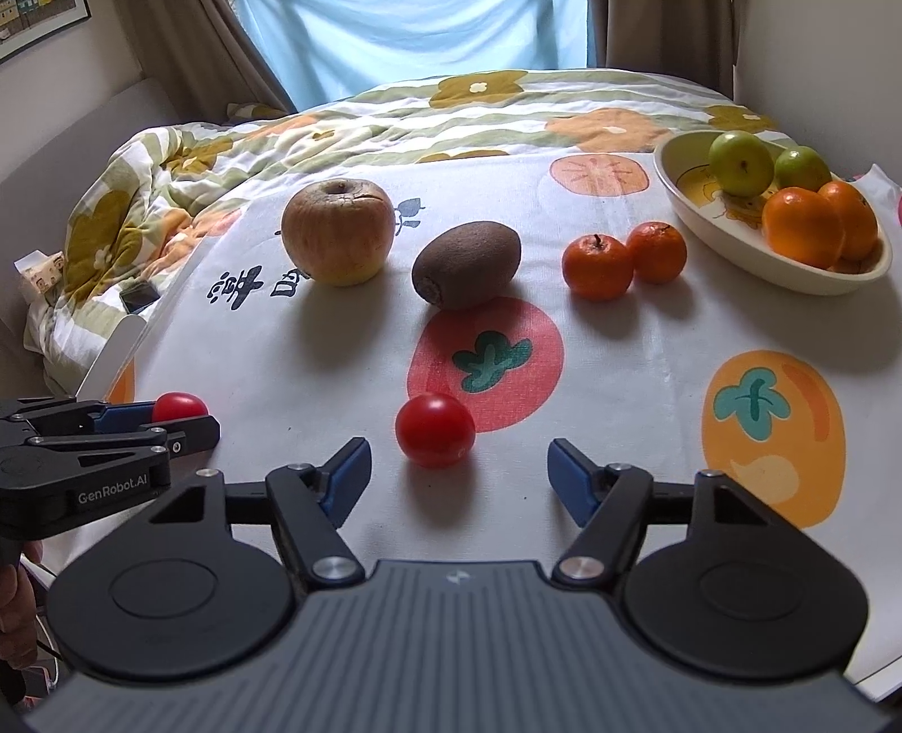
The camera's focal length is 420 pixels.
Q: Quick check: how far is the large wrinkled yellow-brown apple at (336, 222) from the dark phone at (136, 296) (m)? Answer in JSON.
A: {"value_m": 0.759}
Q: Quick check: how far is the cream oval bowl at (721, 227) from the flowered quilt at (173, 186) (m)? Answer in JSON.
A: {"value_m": 1.164}
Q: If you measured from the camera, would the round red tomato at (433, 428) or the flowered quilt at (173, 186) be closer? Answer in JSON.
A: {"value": "round red tomato"}
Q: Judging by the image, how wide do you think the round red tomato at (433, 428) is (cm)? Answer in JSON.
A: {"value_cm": 3.3}
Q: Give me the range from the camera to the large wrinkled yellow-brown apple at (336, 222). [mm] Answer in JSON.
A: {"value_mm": 225}
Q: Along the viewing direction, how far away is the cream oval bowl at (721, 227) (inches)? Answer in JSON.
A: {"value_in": 7.7}
